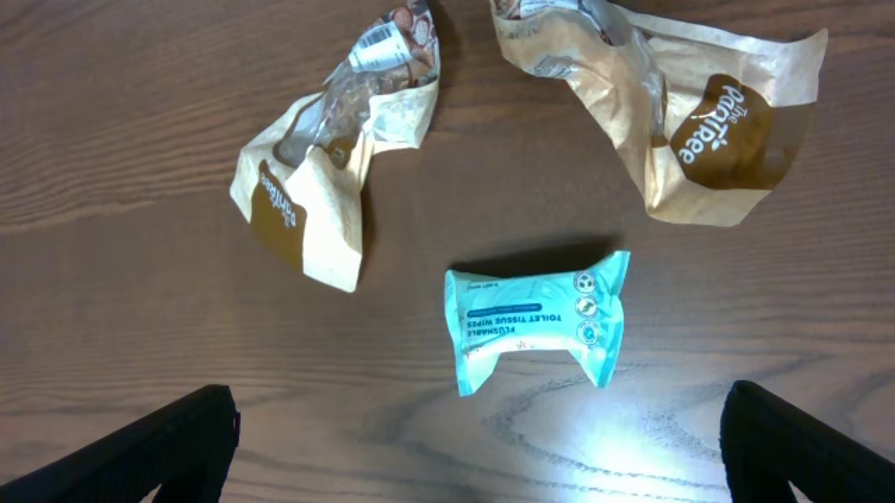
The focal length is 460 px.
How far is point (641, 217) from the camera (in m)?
0.304
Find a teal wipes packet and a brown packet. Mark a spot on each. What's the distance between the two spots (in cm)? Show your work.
Teal wipes packet: at (551, 312), depth ≈ 27.7 cm
Brown packet: at (697, 92), depth ≈ 26.1 cm
Difference across the image ≈ 15.2 cm
Depth difference = 27.7 − 26.1 = 1.6 cm
Total distance = √(difference across the image² + depth difference²) = √(15.2² + 1.6²) = 15.3 cm
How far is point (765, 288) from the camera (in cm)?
28.5
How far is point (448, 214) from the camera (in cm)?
34.1
